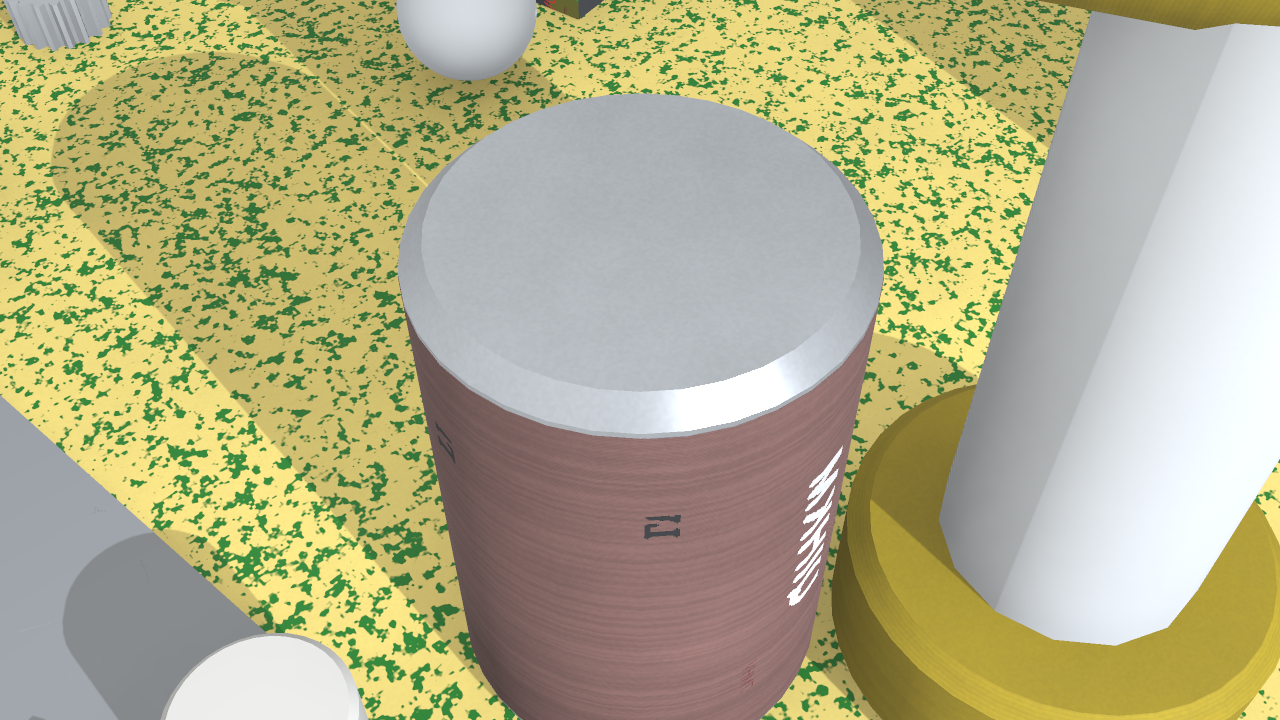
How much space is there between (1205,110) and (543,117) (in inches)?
4.03

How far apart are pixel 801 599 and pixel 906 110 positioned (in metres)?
0.209

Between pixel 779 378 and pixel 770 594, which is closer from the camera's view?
pixel 779 378

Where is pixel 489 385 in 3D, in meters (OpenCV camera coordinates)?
(-0.021, 0.004, 0.172)

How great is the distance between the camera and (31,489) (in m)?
0.290

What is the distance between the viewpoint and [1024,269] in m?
0.191

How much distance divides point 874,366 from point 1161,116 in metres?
0.169

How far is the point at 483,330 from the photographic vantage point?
0.573ft

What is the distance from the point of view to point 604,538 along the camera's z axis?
0.612 feet

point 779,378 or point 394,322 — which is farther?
point 394,322

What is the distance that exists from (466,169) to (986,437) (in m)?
0.098

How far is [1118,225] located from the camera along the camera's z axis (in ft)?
0.541

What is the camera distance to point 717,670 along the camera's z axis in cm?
22.1

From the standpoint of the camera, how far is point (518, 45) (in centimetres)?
38.1

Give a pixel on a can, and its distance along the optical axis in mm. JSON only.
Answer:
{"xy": [640, 398], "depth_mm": 167}

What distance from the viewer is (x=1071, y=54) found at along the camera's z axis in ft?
1.338

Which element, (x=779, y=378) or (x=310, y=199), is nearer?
(x=779, y=378)

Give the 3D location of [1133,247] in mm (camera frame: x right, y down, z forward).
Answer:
(65, -15, 164)
